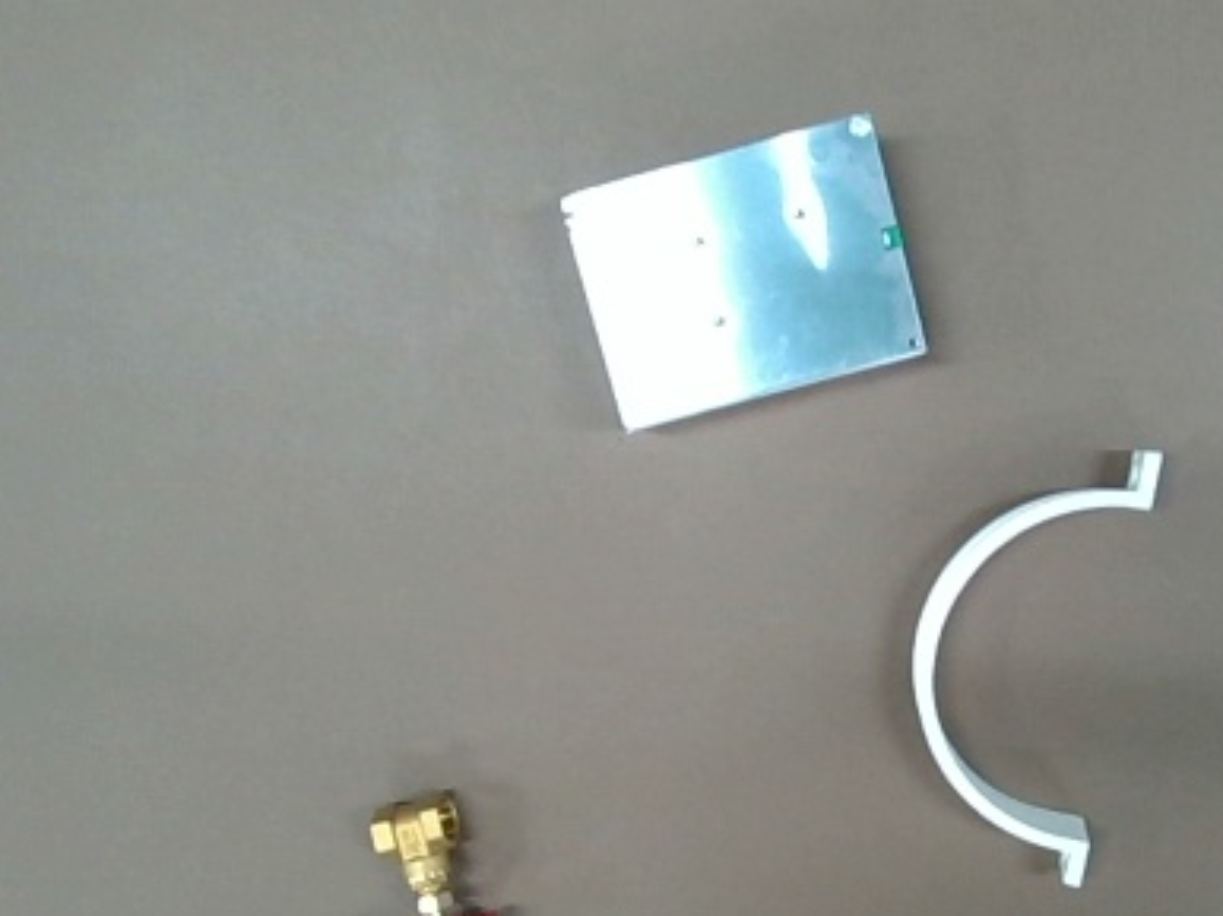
**Question:** The curved white strip would end up on which side, left or right, if the picture were turned through 360°? Answer in JSON.
**Answer:** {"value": "right"}

**Question:** If x were measured leftward from the right edge, which of the curved white strip and the image centre would have the higher x, the centre or the object? Answer in JSON.
**Answer:** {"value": "the centre"}

